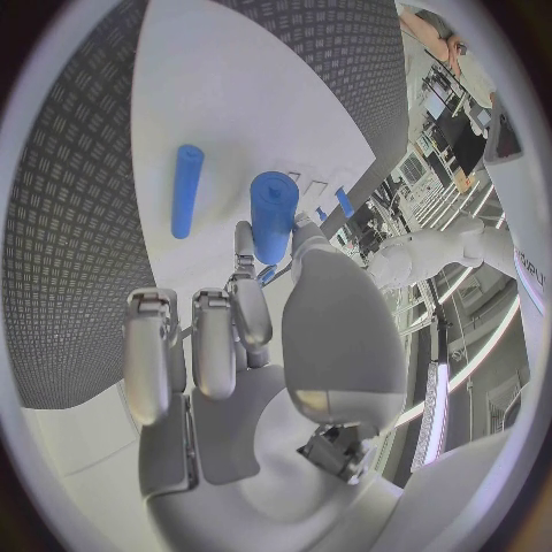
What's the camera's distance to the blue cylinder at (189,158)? Approx. 0.063m
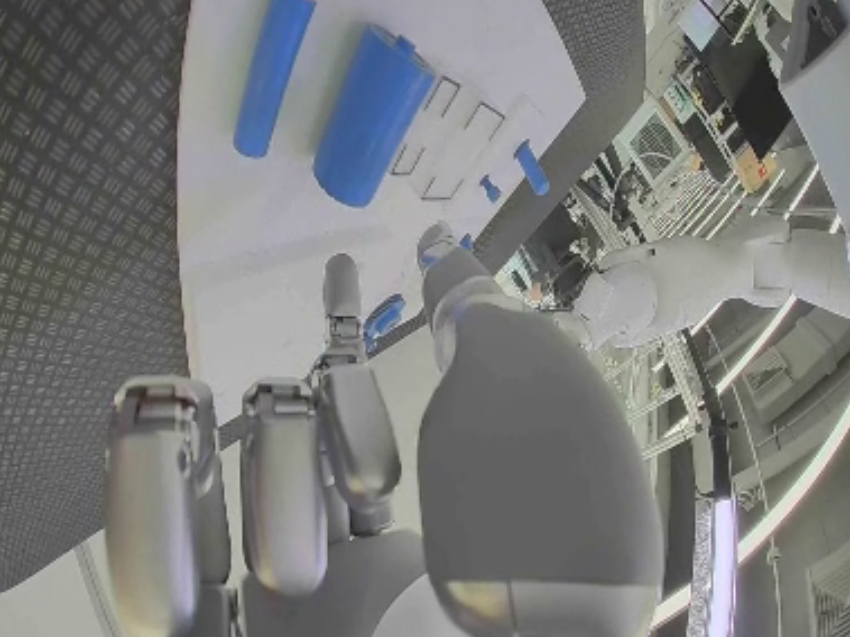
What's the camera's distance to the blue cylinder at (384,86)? Approx. 0.099m
